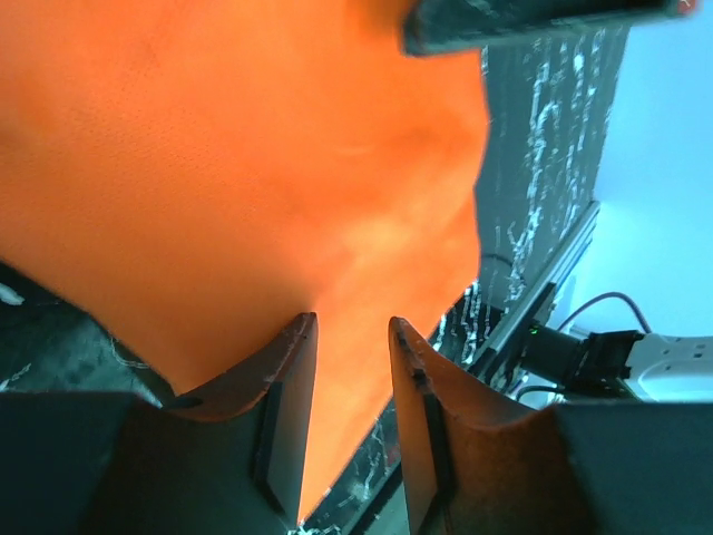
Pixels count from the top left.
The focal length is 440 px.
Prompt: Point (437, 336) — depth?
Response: 34.9 cm.

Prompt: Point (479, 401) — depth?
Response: 7.8 cm.

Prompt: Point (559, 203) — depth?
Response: 51.2 cm.

